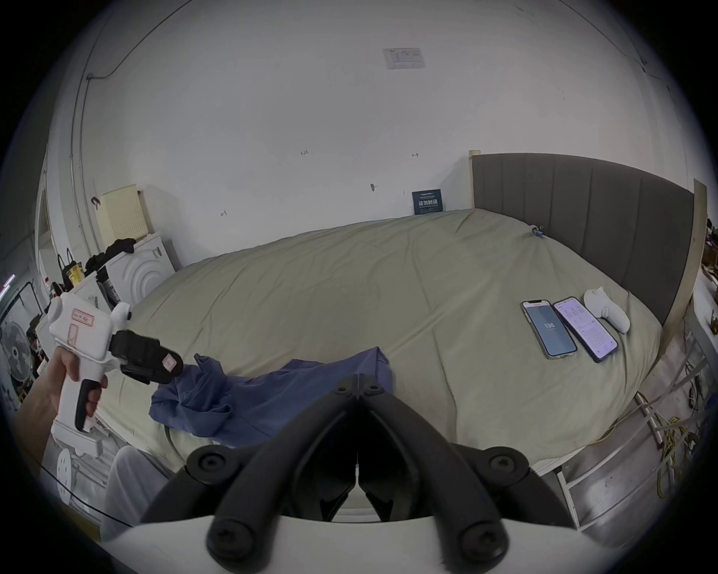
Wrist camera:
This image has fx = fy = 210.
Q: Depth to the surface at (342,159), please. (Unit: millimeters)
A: 1053mm
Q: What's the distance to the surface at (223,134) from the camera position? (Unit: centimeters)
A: 92.1cm
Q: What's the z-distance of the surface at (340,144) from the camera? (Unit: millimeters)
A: 1009mm
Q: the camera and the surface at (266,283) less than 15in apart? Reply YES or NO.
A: NO
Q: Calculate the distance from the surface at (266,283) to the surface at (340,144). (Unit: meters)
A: 0.883m
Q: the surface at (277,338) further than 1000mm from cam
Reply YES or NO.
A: NO
